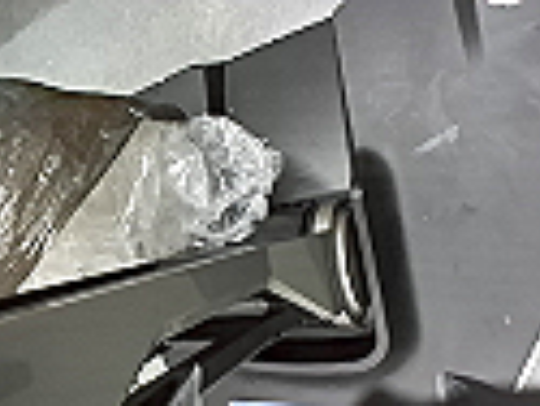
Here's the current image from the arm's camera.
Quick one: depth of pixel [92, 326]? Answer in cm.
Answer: roughly 15.0 centimeters
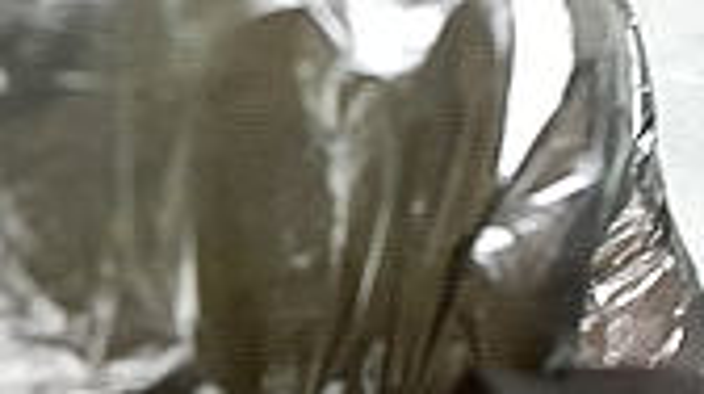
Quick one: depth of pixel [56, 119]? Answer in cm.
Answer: roughly 9.1 centimeters
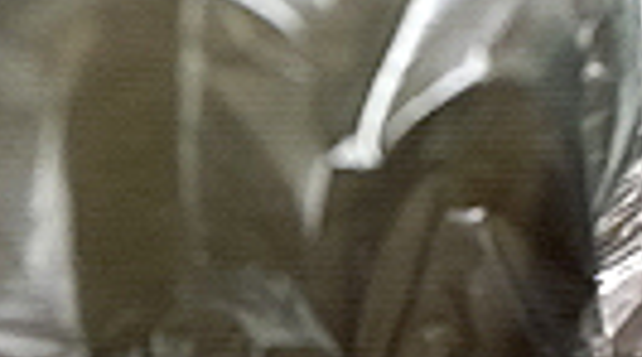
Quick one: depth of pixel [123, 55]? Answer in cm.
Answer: roughly 10.9 centimeters
